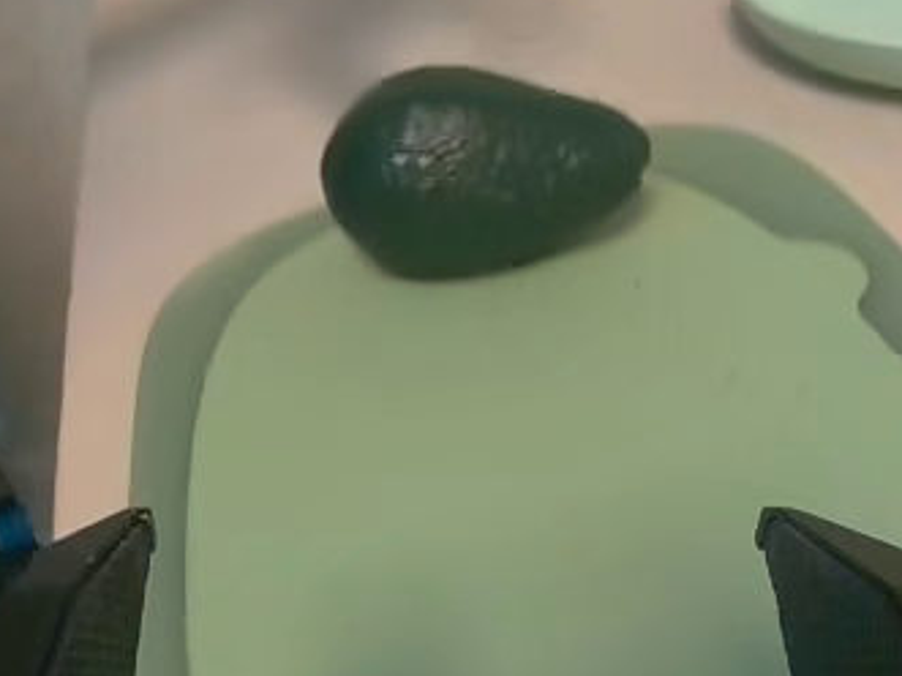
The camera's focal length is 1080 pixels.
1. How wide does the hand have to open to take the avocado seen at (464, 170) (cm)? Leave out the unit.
8.3
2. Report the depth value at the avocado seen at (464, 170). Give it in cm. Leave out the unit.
30.6
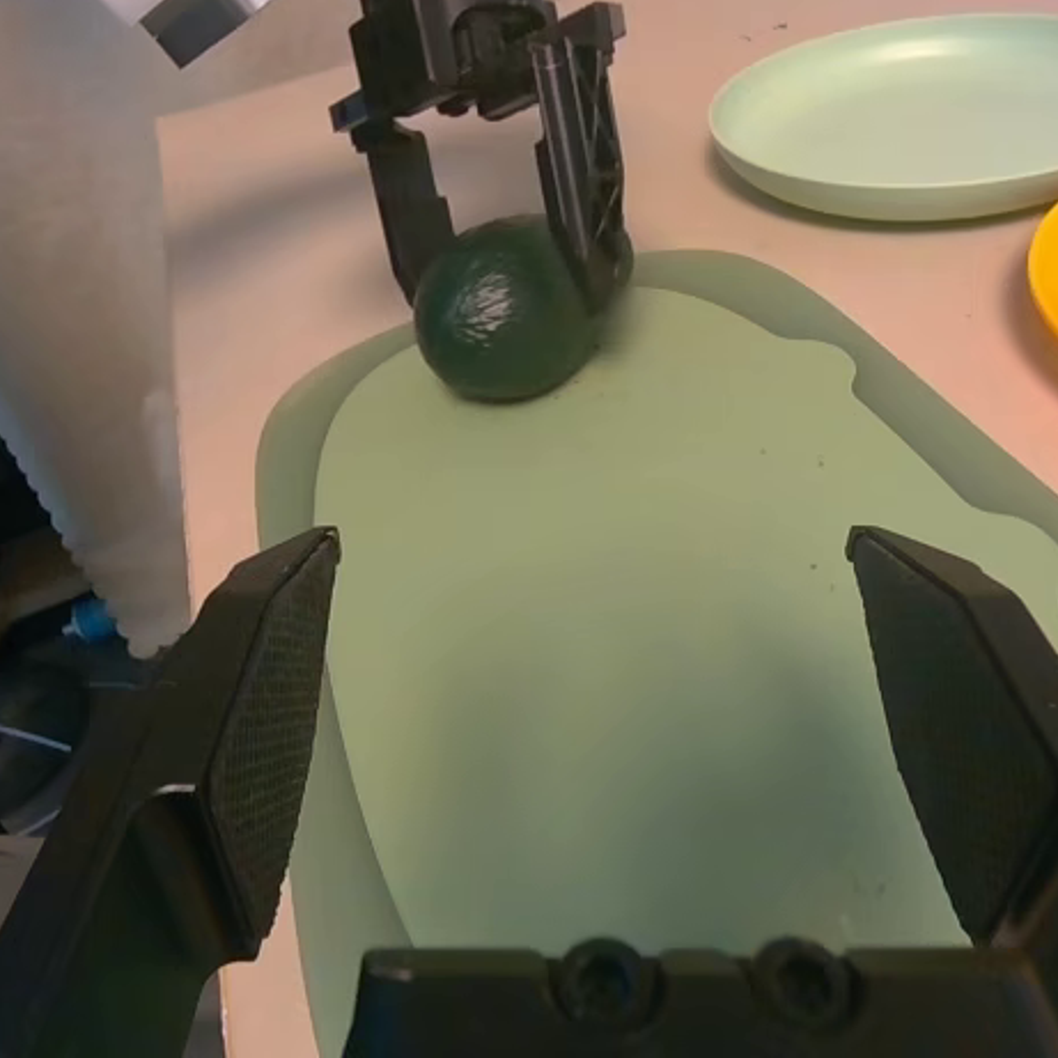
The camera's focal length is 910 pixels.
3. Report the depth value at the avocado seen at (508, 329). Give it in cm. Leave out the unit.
31.0
